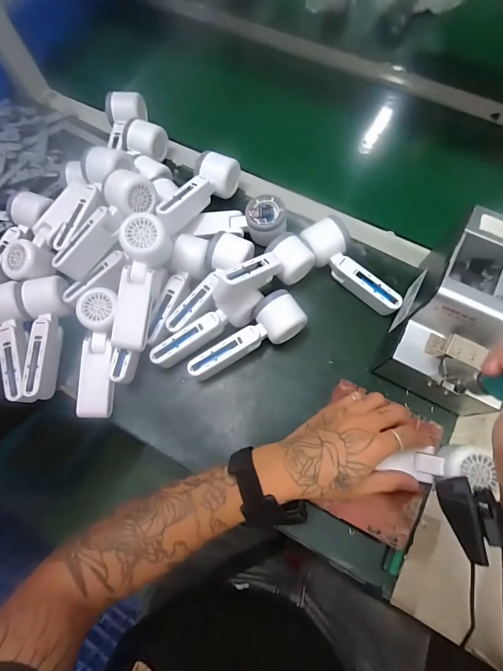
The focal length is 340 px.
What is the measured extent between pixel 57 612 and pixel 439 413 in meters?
0.446

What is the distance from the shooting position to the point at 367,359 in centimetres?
46.1

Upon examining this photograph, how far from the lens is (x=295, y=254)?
46.5cm

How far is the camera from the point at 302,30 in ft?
2.729

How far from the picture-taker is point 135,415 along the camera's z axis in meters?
0.444

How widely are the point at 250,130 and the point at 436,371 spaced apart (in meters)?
1.039

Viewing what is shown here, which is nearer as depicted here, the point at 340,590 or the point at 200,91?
the point at 340,590

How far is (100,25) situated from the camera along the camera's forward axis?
0.697m

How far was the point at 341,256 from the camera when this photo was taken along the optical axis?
0.471 m

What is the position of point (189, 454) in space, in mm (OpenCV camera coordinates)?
(-79, 150, 427)

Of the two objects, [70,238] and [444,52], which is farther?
[444,52]

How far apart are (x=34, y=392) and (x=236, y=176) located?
41.0 cm

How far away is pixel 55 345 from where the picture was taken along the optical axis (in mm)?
457

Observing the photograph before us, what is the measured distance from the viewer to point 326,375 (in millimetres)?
457

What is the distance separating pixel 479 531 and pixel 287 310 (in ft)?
0.948

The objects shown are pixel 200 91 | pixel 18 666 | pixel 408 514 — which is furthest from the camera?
pixel 200 91

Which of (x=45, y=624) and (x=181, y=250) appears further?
(x=181, y=250)

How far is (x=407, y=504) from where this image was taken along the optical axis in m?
0.370

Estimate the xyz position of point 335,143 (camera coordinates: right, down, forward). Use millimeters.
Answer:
(297, -684, 1207)

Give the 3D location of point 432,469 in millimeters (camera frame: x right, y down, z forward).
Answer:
(193, 143, 363)

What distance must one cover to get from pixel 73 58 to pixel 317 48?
487 millimetres

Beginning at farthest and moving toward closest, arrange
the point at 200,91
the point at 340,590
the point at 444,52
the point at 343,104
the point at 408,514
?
the point at 343,104 → the point at 200,91 → the point at 444,52 → the point at 340,590 → the point at 408,514

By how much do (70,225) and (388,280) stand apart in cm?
44.6
